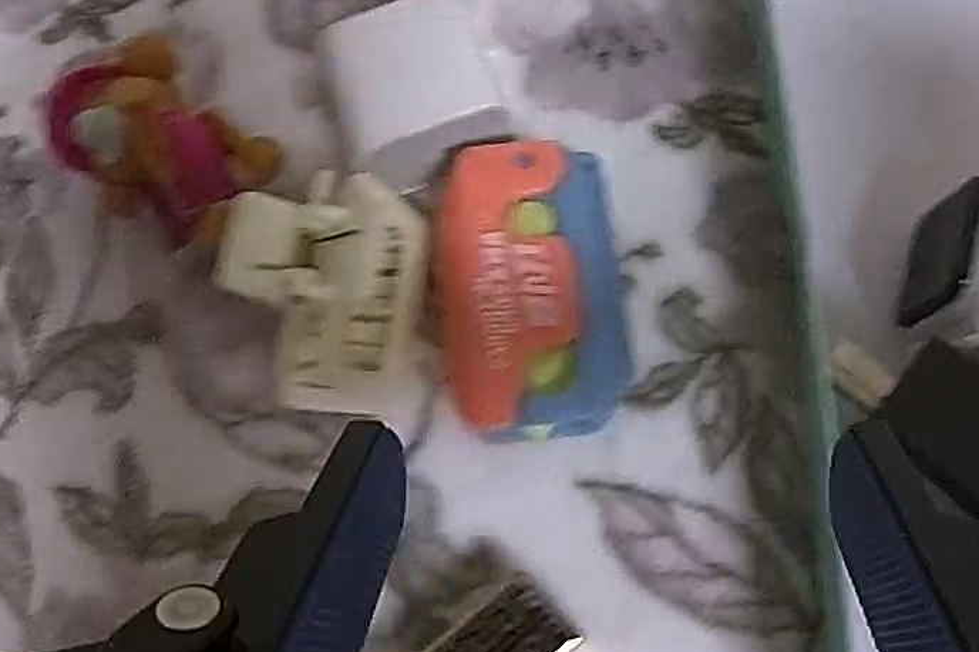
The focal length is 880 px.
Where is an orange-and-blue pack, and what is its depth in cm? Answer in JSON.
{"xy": [524, 299], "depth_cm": 19.3}
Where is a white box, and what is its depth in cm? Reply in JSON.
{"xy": [410, 79], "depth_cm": 21.2}
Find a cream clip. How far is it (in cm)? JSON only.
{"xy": [332, 292], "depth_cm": 17.0}
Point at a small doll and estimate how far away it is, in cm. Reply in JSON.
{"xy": [147, 128], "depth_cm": 19.4}
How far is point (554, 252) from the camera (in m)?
0.200
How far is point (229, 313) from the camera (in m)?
0.210
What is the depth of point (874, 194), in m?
0.229
